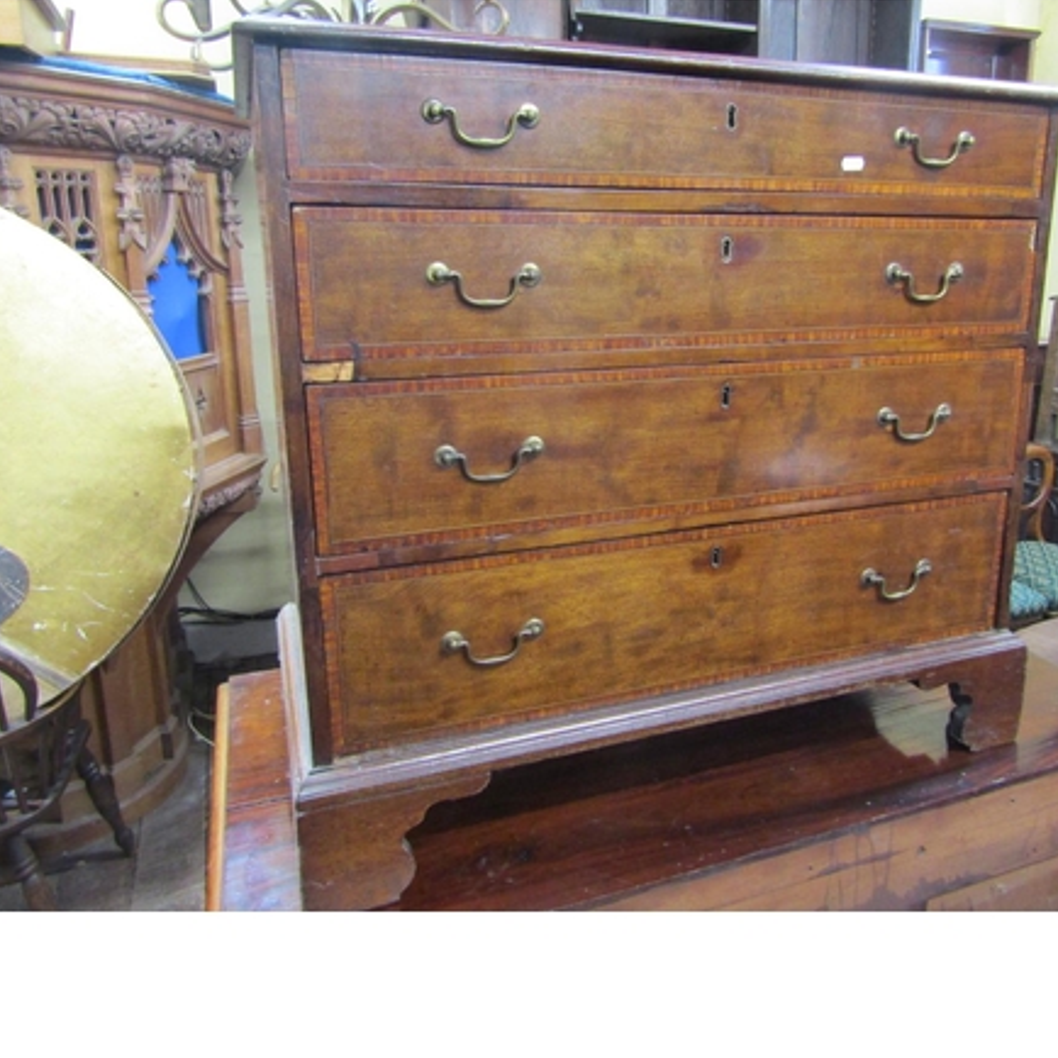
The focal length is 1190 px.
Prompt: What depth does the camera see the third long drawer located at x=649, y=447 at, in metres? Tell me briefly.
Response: Roughly 1.36 m from the viewpoint.

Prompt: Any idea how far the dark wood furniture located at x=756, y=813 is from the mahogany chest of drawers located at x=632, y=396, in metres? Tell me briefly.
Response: That's roughly 0.55 m.

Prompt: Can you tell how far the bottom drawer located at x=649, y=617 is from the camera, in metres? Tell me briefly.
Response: About 1.40 m.

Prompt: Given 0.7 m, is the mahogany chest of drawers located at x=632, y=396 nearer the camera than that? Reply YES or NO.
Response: NO

